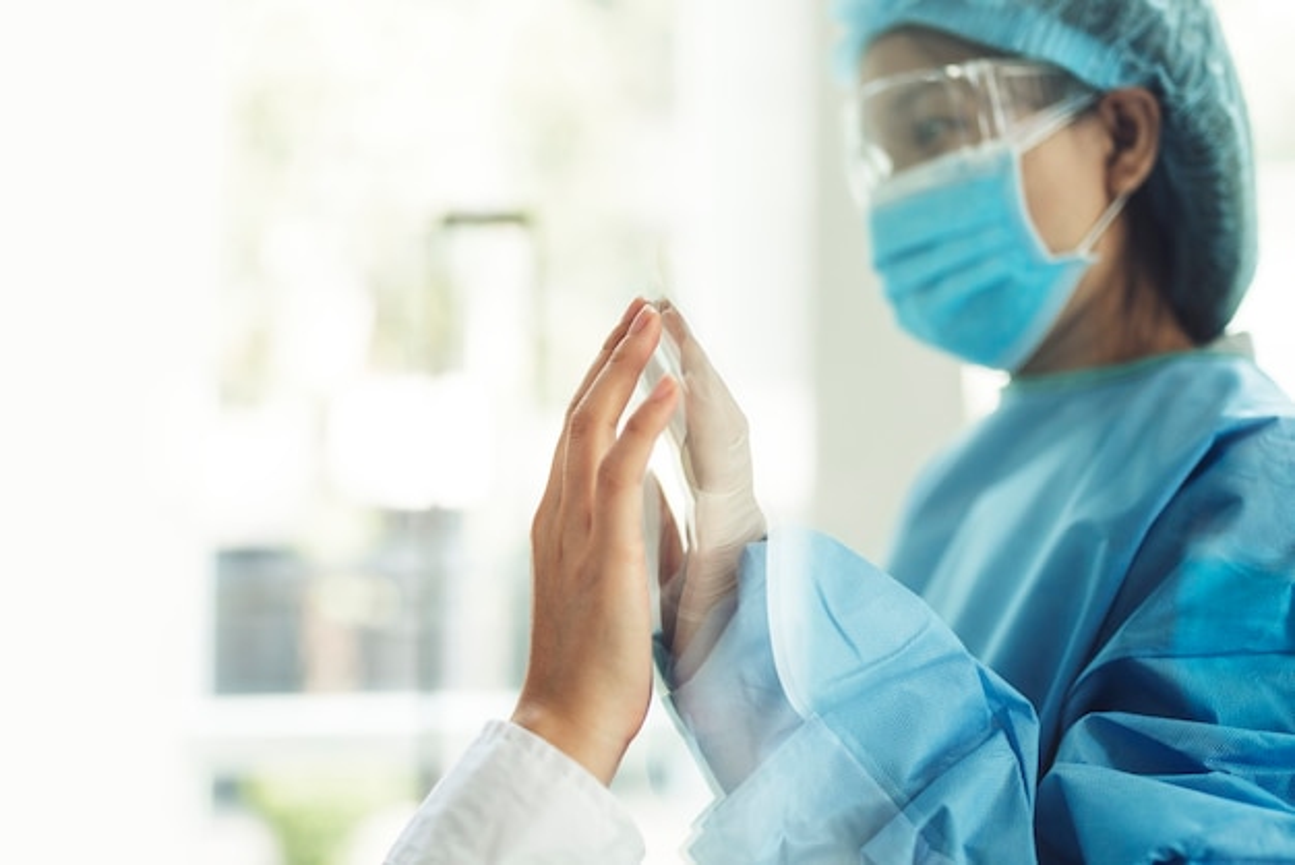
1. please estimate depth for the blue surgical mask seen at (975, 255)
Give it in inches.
46.1 in
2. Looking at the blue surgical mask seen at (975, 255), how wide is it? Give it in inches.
5.5 in
